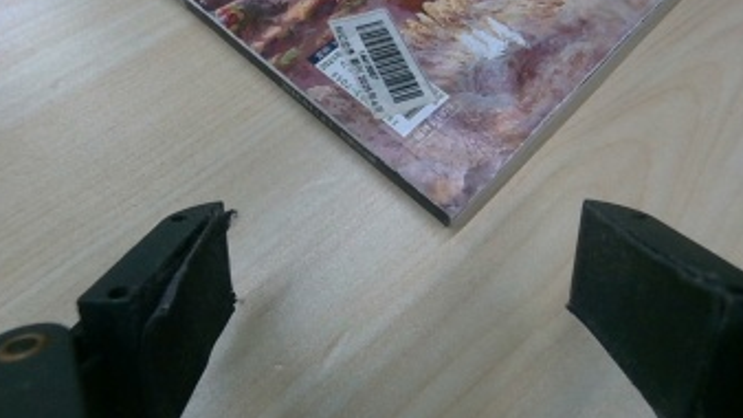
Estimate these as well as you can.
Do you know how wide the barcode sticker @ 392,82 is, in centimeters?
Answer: 1.9 cm.
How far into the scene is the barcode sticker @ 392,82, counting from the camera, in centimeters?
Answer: 13.8 cm.
